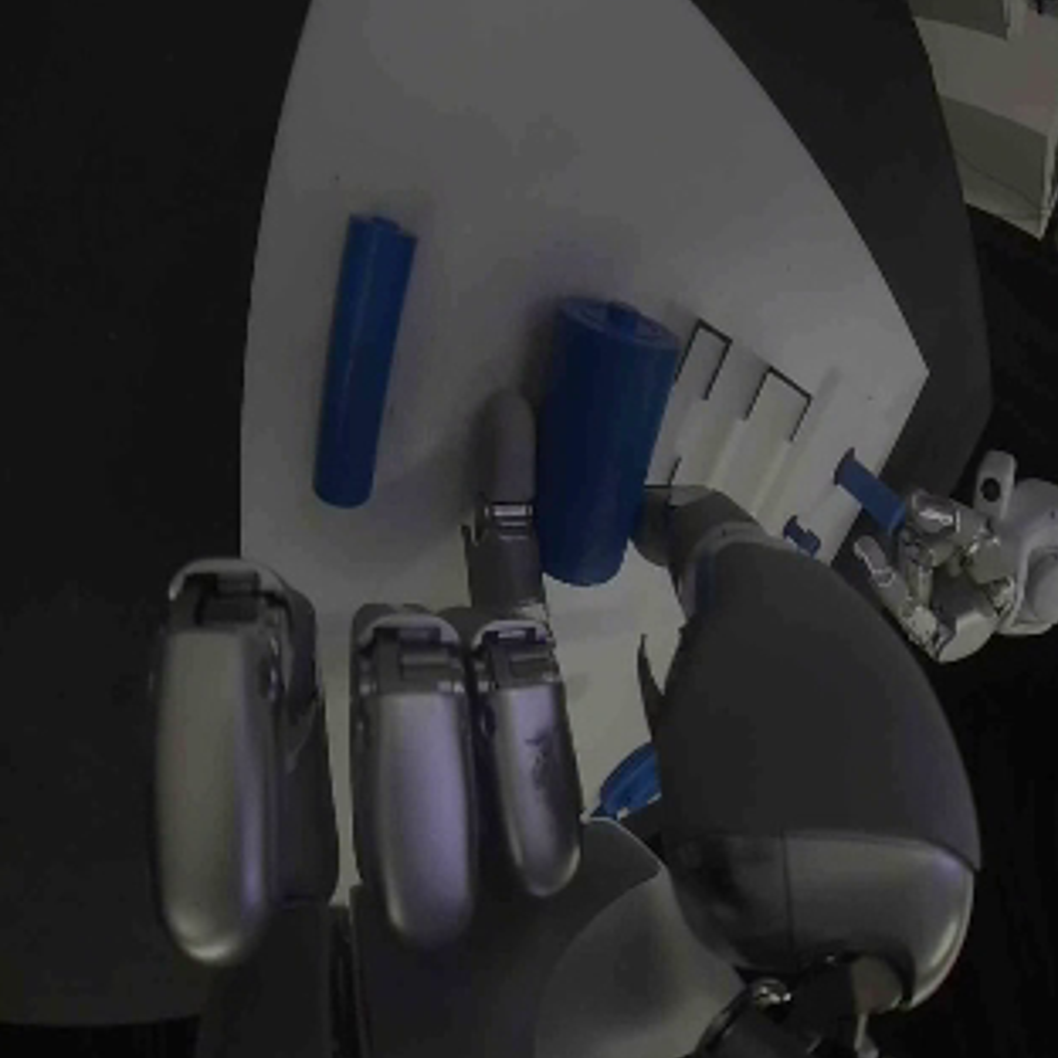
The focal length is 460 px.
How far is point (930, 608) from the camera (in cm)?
27.2
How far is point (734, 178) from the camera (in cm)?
11.7
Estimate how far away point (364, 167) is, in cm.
7.3
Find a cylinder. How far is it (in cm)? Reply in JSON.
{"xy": [612, 367], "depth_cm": 9.9}
